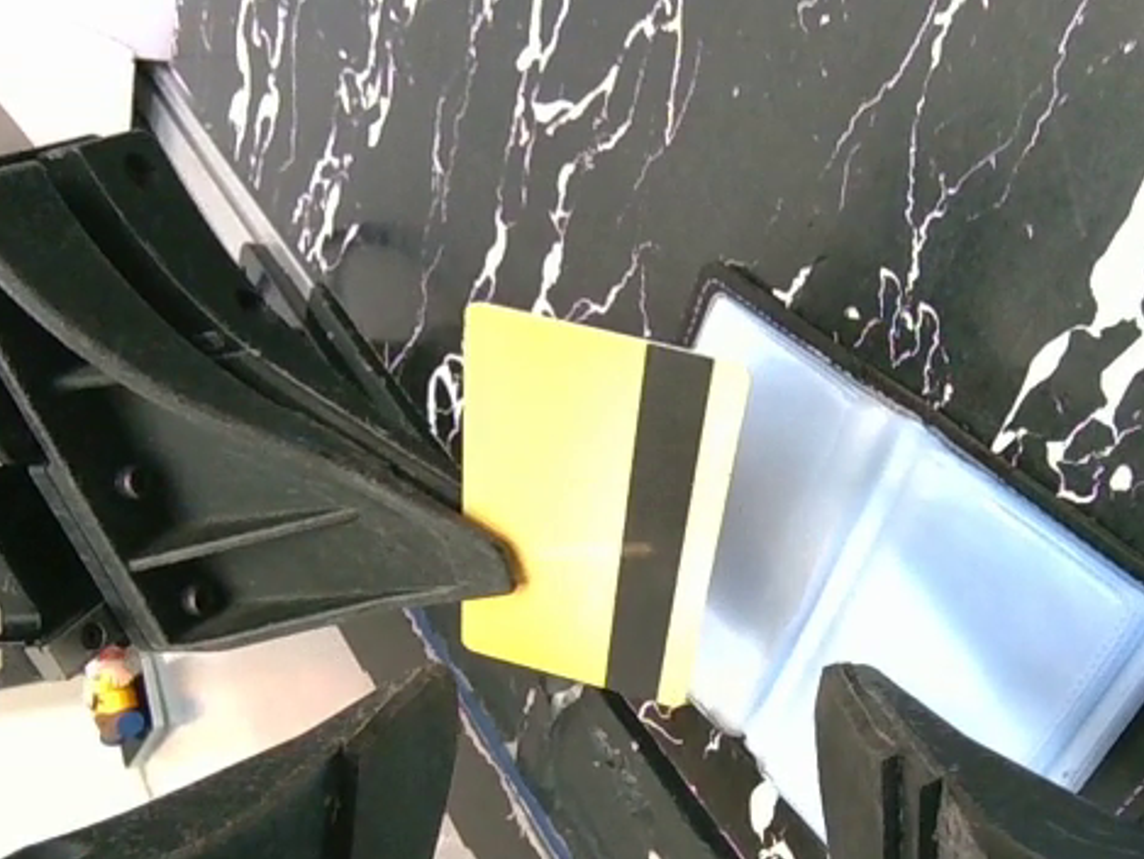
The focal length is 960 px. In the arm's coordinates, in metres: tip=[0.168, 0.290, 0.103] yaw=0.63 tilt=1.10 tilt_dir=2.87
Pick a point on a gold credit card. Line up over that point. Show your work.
Gold credit card: pixel (601, 438)
Spot straight below the gripper: (930, 625)
Offset right in the picture ≈ -0.034 m
Offset up in the picture ≈ 0.038 m
Picture right, in the arm's axes = (cos(yaw), sin(yaw)) = (cos(0.63), sin(0.63)) = (0.808, 0.589)
Picture up, in the arm's axes = (-sin(yaw), cos(yaw)) = (-0.589, 0.808)
Move = offset right × picture right + offset up × picture up = -0.034 × (0.808, 0.589) + 0.038 × (-0.589, 0.808) = (-0.050, 0.011) m
Target = tip + move = (0.168, 0.290) + (-0.050, 0.011) = (0.118, 0.301) m
Distance to move = √((-0.050)² + 0.011²) = 0.051 m
Lined up before the move (within 0.02 m)? 0.051 ≥ 0.02, so no
